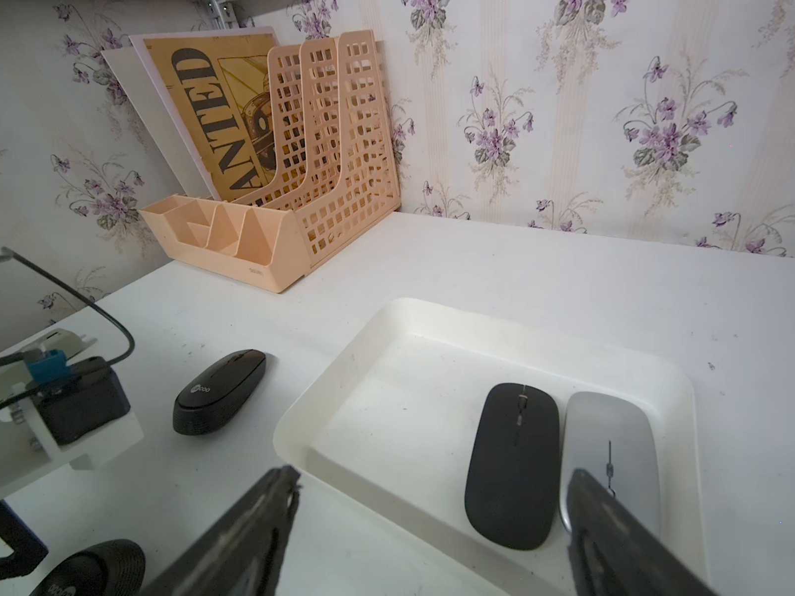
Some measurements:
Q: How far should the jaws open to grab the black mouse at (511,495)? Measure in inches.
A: 2.3 inches
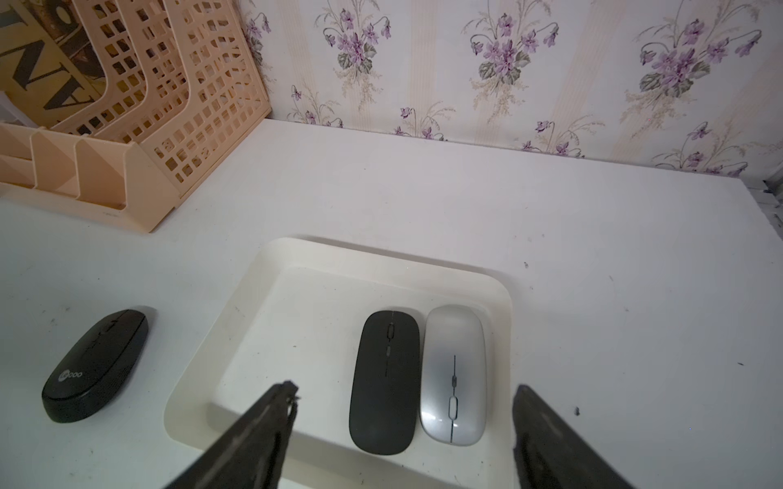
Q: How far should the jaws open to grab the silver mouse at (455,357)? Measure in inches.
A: 2.2 inches
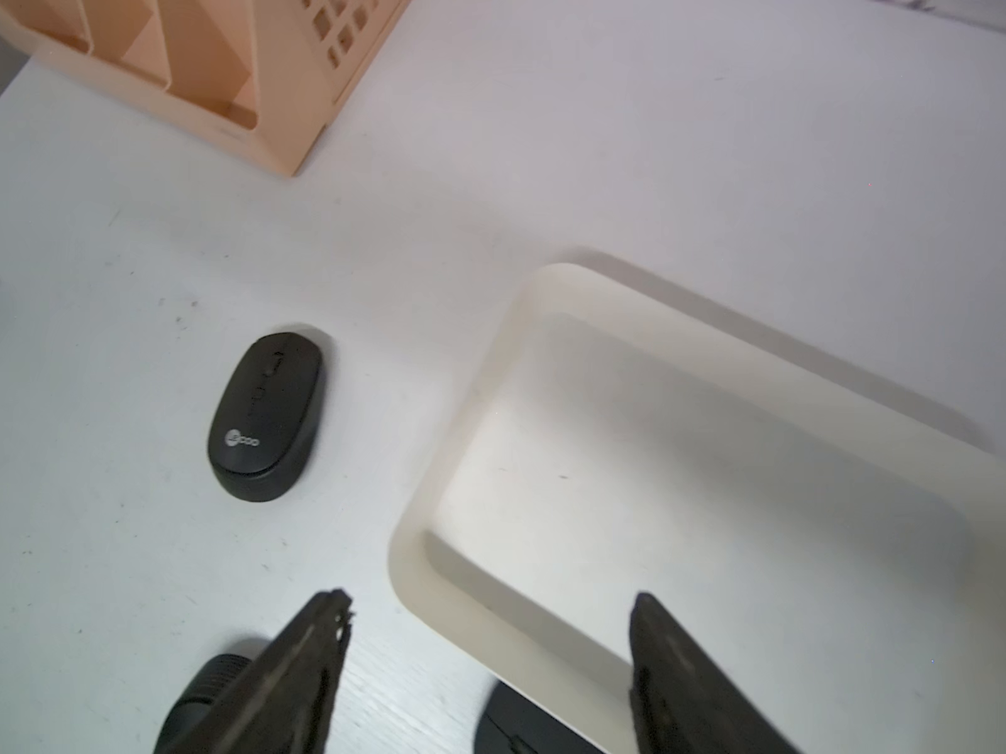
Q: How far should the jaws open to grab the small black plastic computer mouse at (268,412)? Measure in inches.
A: 2.3 inches
